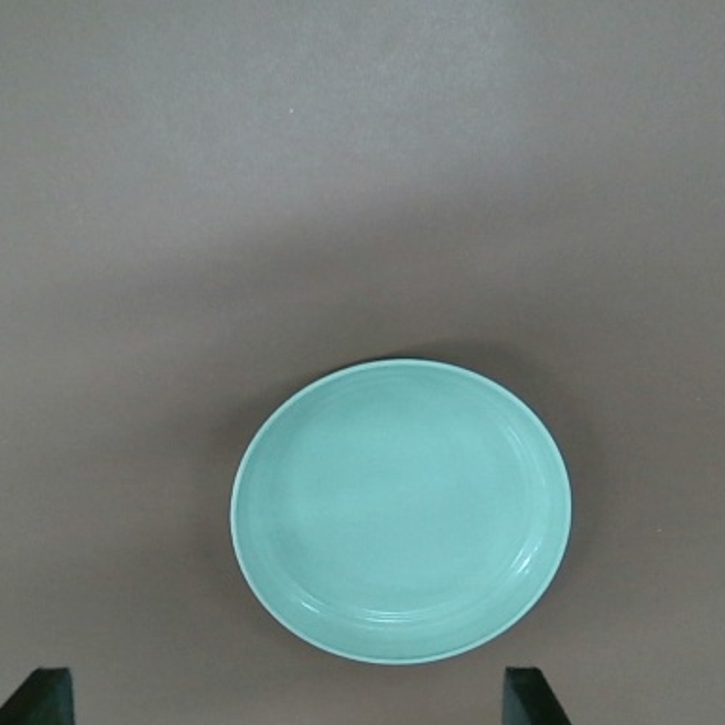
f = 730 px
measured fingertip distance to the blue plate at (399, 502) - 282mm
